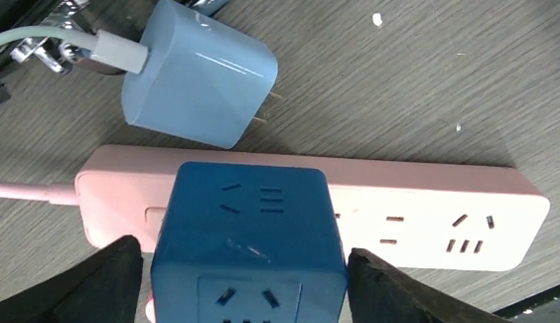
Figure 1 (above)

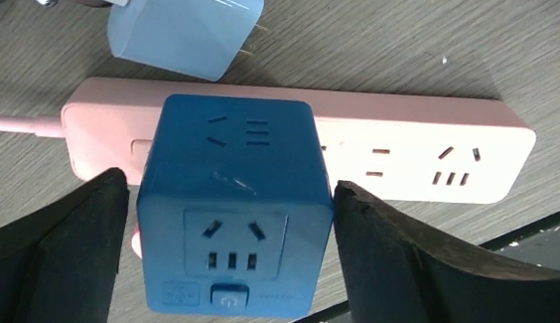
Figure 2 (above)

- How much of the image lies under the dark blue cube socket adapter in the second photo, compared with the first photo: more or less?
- More.
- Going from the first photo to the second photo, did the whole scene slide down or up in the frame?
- Up.
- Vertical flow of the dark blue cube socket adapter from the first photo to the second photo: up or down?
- Up.
